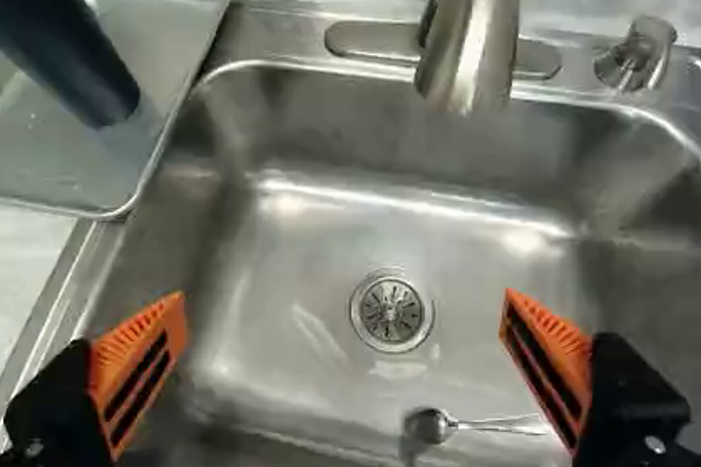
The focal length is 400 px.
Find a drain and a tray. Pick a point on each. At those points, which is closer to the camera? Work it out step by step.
Drain: pixel (392, 312), depth ≈ 54.7 cm
Tray: pixel (30, 154), depth ≈ 40.2 cm
Comparison: 40.2 < 54.7
Answer: tray
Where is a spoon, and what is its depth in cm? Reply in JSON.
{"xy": [429, 425], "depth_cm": 48.7}
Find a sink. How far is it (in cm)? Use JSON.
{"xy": [291, 243], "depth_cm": 58.2}
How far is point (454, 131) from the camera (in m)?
0.486
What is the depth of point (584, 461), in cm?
11.9
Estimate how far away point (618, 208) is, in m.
0.477
